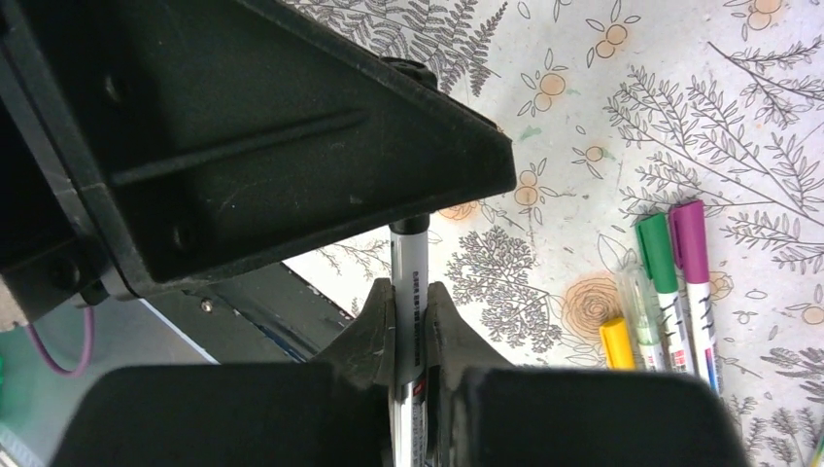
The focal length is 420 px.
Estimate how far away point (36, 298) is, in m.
0.068
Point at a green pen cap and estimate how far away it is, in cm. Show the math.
Position in the image: (650, 229)
Endpoints: (649, 218), (666, 292)
Span in the image = sqrt((666 - 649)^2 + (292 - 218)^2) = 76 px
True span ≈ 4.0 cm
Depth = focal length * true span / span in the image = 420 * 4.0 / 76 = 22.1 cm
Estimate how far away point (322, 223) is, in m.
0.094
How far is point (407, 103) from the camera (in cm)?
9.0
